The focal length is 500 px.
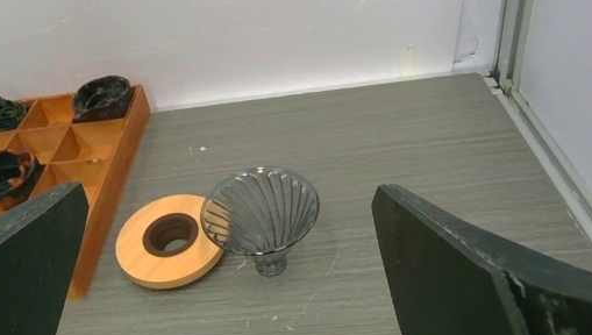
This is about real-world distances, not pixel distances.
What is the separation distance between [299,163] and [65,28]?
39.8 centimetres

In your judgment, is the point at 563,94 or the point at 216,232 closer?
the point at 216,232

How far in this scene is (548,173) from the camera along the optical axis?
57.9cm

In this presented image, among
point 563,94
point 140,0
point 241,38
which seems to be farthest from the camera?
point 241,38

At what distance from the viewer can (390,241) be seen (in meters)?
0.140

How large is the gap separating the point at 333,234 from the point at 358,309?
0.092m

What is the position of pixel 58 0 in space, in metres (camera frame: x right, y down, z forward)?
(-0.336, -0.237, 0.666)

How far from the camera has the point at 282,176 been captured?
498 mm

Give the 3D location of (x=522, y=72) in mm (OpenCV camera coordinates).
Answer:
(312, -133, 731)

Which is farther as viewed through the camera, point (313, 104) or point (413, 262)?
point (313, 104)

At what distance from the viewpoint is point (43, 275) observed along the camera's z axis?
0.376ft

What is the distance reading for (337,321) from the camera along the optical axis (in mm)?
465

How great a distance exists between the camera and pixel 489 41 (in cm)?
74.4

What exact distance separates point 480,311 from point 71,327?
0.485m

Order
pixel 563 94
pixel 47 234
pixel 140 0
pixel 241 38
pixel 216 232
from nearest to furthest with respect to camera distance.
pixel 47 234
pixel 216 232
pixel 563 94
pixel 140 0
pixel 241 38

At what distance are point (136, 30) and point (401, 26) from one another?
381 mm

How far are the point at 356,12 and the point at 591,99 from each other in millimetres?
301

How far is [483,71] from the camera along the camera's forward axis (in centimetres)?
77.2

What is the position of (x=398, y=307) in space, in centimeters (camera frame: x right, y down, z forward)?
(2.6, 3.6, 13.7)

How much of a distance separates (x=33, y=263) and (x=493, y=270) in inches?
3.68

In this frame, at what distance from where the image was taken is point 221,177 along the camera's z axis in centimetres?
62.8

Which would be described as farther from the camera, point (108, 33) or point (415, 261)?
point (108, 33)

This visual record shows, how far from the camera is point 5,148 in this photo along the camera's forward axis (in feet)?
2.142
